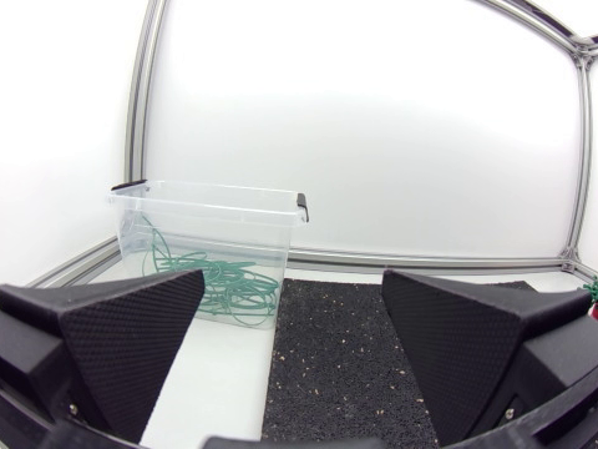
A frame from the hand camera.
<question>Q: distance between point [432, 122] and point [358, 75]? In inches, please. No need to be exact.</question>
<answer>Around 8 inches.</answer>
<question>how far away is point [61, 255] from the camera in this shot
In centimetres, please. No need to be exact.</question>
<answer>I'd estimate 37 centimetres.</answer>
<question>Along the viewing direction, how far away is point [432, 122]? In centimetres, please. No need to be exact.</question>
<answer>Roughly 58 centimetres from the viewpoint.</answer>
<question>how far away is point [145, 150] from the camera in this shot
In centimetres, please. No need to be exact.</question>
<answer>Maybe 59 centimetres.</answer>
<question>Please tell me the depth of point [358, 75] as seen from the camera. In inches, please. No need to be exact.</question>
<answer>About 22 inches.</answer>
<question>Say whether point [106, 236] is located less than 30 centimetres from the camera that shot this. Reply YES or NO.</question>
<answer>NO.</answer>
